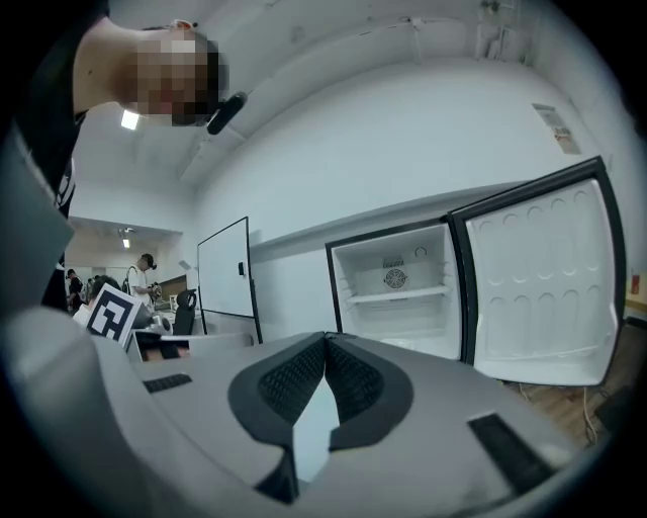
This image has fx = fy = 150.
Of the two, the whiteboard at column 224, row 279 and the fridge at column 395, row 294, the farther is the whiteboard.
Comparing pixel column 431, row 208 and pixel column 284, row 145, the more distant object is pixel column 284, row 145.
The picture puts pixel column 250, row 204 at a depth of 5.1 feet.
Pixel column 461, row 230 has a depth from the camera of 1.0 feet.
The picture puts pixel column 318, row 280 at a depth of 4.2 feet.
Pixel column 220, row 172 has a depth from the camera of 6.8 feet.
